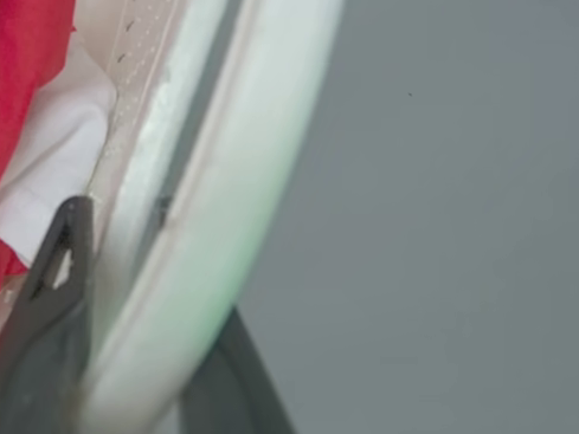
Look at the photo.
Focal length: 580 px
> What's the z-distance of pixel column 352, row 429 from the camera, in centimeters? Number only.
30.4
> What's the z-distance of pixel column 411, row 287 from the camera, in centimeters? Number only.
31.7
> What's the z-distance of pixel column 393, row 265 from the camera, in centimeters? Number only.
31.5
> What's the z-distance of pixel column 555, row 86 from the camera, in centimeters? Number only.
35.4
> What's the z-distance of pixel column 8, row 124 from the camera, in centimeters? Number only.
20.0
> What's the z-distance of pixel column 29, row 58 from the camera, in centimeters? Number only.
20.4
